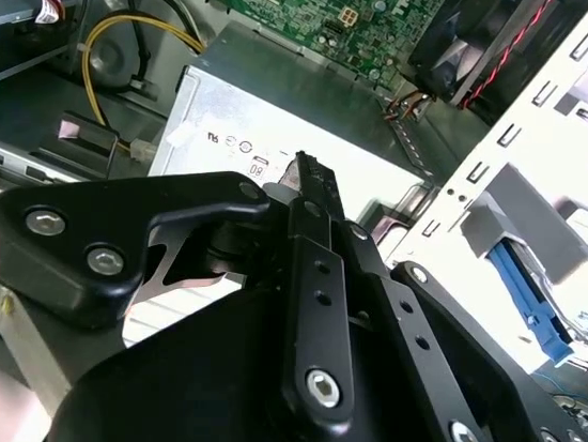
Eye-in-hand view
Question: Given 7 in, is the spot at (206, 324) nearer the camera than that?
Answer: yes

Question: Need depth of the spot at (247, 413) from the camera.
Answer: roughly 2.5 in

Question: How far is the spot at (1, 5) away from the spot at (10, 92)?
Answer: roughly 2.1 in

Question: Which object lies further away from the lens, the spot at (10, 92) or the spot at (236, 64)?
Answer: the spot at (10, 92)

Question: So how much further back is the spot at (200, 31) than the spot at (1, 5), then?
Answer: roughly 3.3 in

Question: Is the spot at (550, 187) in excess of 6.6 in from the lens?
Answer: yes

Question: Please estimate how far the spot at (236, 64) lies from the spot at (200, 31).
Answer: roughly 4.6 in

